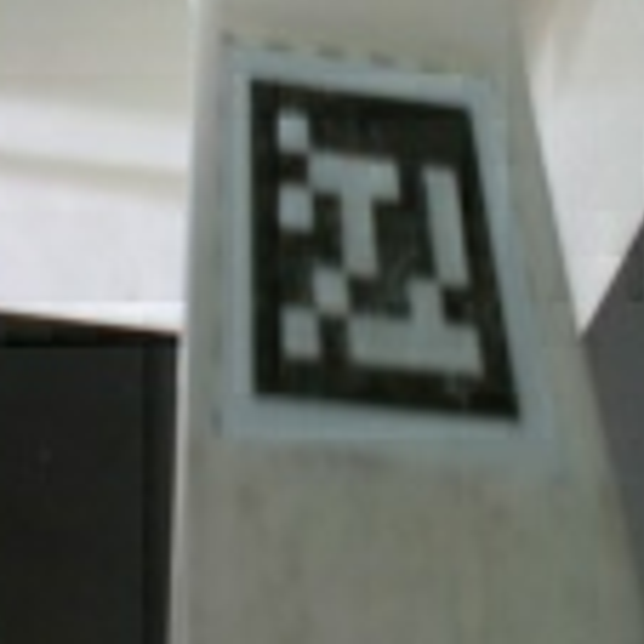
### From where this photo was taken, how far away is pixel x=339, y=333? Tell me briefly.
67 millimeters, roughly.

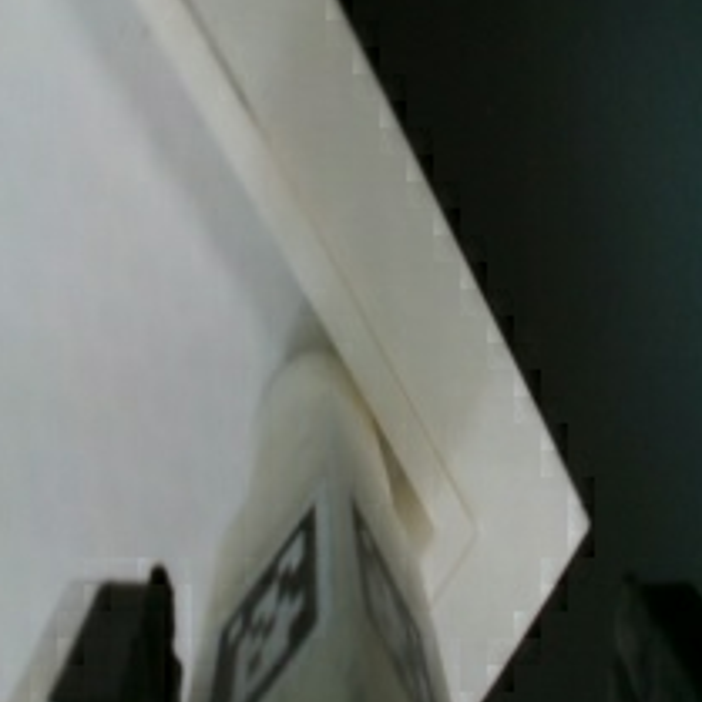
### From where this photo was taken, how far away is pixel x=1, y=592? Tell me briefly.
137 millimeters, roughly.

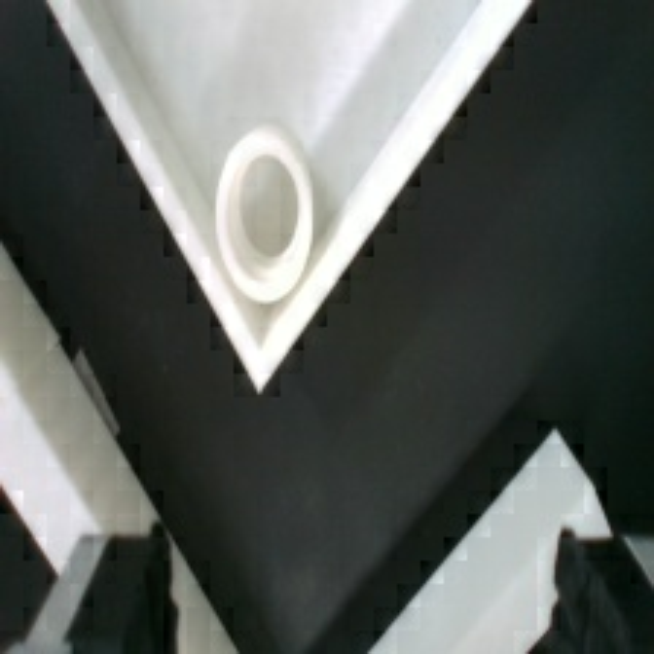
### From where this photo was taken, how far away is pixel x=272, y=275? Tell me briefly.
171 millimeters, roughly.

